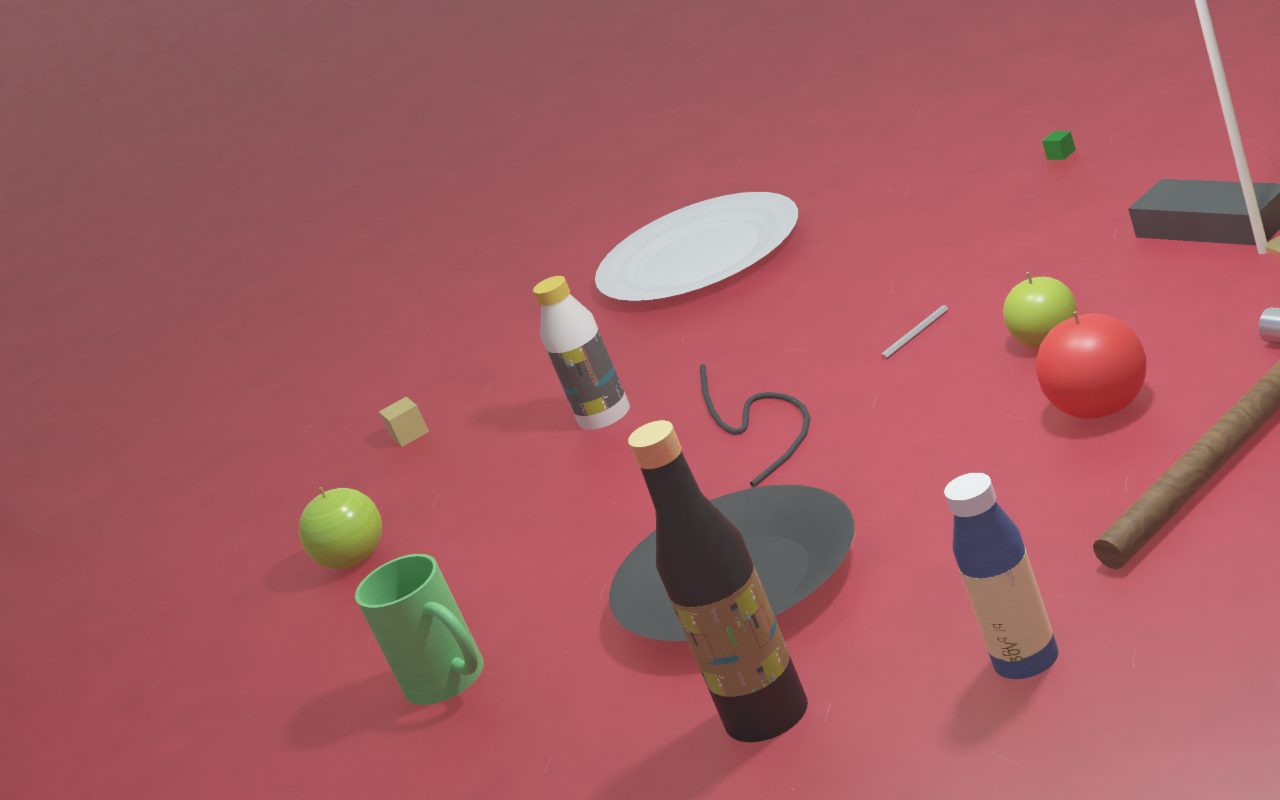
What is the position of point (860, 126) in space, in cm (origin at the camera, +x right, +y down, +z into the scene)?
(24.3, -30.1, 230.8)

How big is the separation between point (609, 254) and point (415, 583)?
66.9 centimetres

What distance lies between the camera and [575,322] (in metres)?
1.86

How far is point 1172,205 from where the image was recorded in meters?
1.81

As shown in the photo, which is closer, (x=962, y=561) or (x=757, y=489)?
(x=962, y=561)

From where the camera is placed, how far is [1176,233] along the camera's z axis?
5.940 feet

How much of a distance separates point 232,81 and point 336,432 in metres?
1.55

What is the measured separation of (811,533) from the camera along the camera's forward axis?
62.87 inches

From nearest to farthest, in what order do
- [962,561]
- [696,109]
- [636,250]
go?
1. [962,561]
2. [636,250]
3. [696,109]

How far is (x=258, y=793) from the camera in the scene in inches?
62.00

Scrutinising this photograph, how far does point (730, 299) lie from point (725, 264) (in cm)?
7.7

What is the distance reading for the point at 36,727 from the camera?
5.869 feet

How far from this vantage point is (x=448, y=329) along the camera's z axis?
2.23 m

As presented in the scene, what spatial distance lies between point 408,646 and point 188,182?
1646mm

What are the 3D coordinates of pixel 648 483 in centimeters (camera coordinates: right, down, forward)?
(0.5, 5.3, 134.1)

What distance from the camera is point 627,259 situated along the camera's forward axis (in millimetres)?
2188

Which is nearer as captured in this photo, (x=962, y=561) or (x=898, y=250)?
(x=962, y=561)
